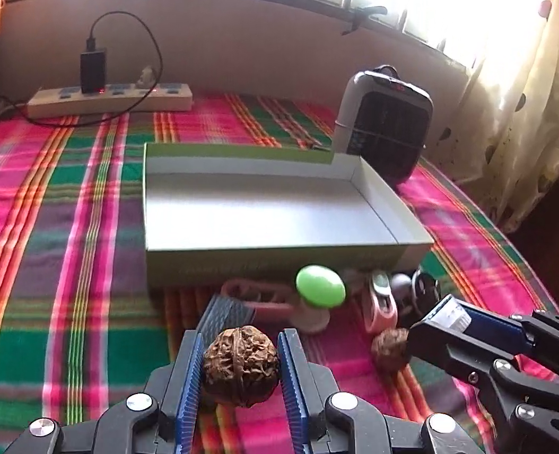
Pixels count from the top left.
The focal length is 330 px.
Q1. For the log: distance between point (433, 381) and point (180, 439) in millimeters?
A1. about 202 mm

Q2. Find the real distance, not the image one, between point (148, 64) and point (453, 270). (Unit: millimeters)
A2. about 563 mm

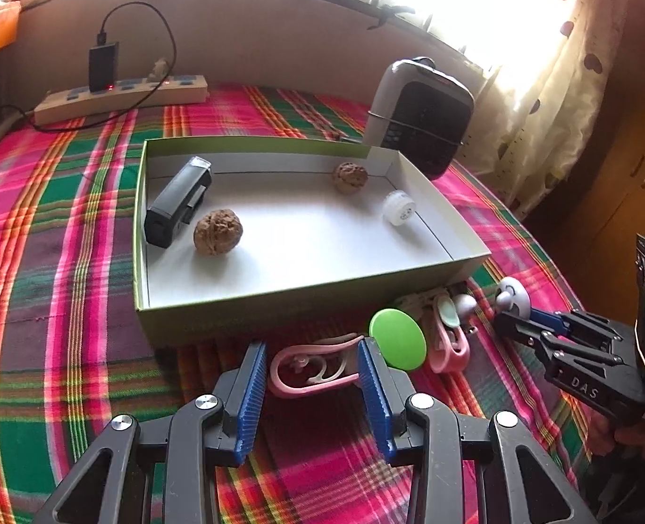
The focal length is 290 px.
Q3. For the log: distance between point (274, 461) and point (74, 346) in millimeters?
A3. about 112 mm

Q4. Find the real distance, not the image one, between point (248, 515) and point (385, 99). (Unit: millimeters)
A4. about 344 mm

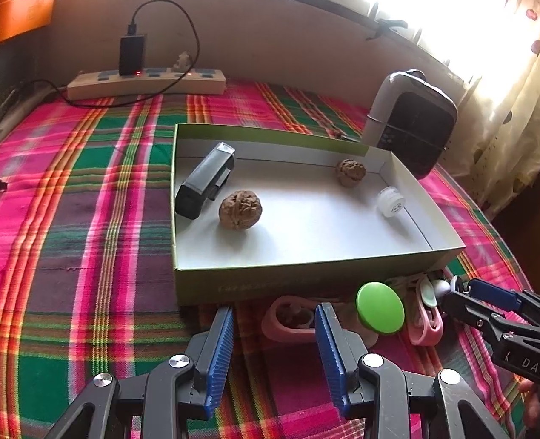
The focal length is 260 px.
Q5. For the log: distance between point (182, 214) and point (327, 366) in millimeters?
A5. about 135 mm

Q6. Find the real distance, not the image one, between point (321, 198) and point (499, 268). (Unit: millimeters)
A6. about 287 mm

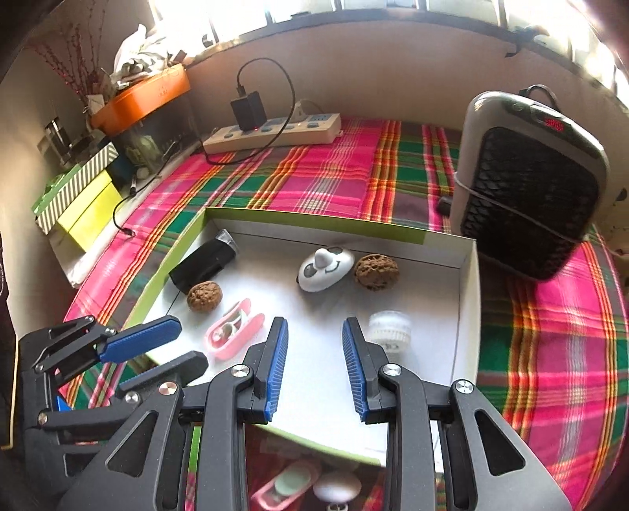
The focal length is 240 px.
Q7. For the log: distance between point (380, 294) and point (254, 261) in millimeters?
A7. about 111 mm

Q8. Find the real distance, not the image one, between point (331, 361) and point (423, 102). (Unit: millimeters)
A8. about 420 mm

